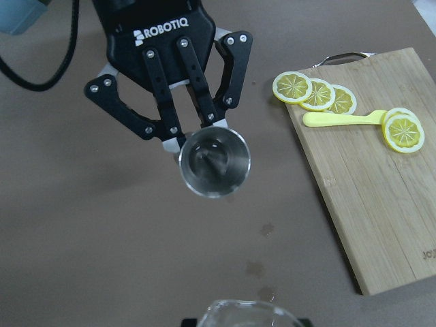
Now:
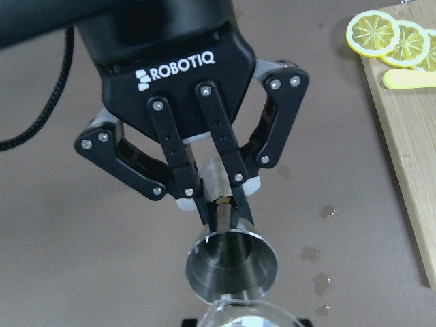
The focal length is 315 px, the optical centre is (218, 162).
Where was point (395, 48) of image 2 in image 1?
[310, 97]
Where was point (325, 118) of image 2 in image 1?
[261, 151]
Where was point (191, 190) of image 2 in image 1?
moved
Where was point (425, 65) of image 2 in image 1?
[334, 109]
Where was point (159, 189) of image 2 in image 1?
moved
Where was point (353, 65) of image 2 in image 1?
[280, 111]
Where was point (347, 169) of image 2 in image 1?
[282, 192]
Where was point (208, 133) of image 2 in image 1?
moved
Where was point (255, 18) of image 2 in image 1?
hidden
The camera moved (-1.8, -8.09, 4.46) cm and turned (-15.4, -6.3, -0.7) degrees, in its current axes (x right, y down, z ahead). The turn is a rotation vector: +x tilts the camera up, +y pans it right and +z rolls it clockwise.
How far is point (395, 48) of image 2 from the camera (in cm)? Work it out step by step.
In image 1: (310, 97)
Lens distortion: small
Corrected for the turn = (310, 97) rotated by (15.4, 6.3, 0.7) degrees = (362, -3)
Disparity in y = -3 - 48 = -51 px
Pixels from centre = -3 - 162 = -165 px
Depth = (focal length · move down - pixels from centre · move ahead) / disparity = (315 · (-8.09) - (-165) · 4.46) / (-51) = (-2548.35 - (-735.9)) / (-51) = -1812.45 / (-51) = 35.5 cm
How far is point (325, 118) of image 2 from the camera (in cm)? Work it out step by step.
In image 1: (261, 151)
Lens distortion: small
Corrected for the turn = (261, 151) rotated by (15.4, 6.3, 0.7) degrees = (301, 63)
Disparity in y = 63 - 118 = -55 px
Pixels from centre = 63 - 162 = -99 px
Depth = (focal length · move down - pixels from centre · move ahead) / disparity = (315 · (-8.09) - (-99) · 4.46) / (-55) = (-2548.35 - (-441.54)) / (-55) = -2106.81 / (-55) = 38.3 cm
